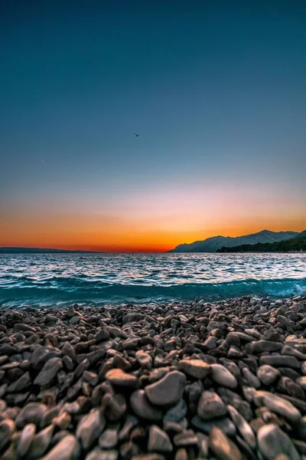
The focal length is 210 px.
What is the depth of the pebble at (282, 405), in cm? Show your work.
Opposite edges: (263, 396), (301, 417)
Physical size ≈ 6.3 cm
Apparent size = sqrt((301 - 263)^2 + (417 - 396)^2) = 43 px
Depth = focal length * physical size / apparent size = 210 * 6.3 / 43 = 30.8 cm
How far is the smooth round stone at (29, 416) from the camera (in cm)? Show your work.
Opposite edges: (16, 426), (47, 406)
Physical size ≈ 5.4 cm
Apparent size = sqrt((47 - 16)^2 + (426 - 406)^2) = 37 px
Depth = focal length * physical size / apparent size = 210 * 5.4 / 37 = 30.6 cm
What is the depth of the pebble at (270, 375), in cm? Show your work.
Opposite edges: (259, 367), (274, 381)
Physical size ≈ 3.8 cm
Apparent size = sqrt((274 - 259)^2 + (381 - 367)^2) = 21 px
Depth = focal length * physical size / apparent size = 210 * 3.8 / 21 = 38.0 cm
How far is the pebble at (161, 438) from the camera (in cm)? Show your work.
Opposite edges: (154, 425), (154, 451)
Physical size ≈ 3.4 cm
Apparent size = 451 - 425 = 26 px
Depth = focal length * physical size / apparent size = 210 * 3.4 / 26 = 27.5 cm
